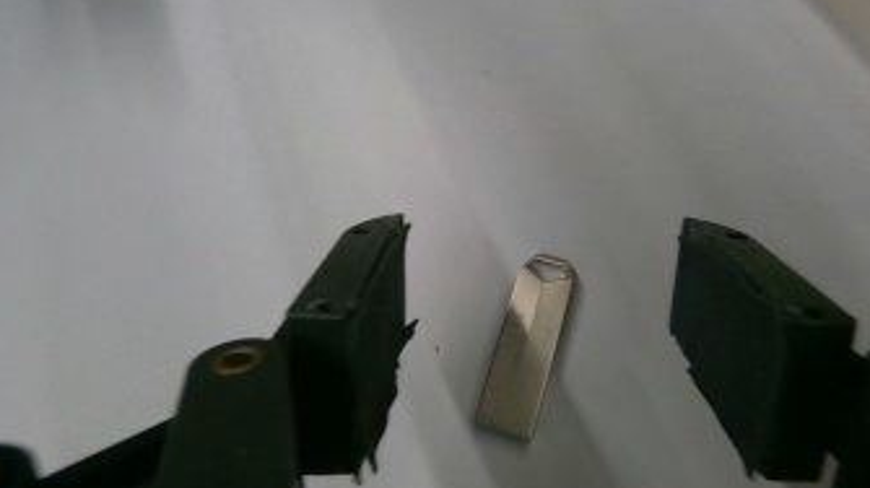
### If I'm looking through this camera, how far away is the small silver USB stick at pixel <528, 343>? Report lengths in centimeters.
12cm.

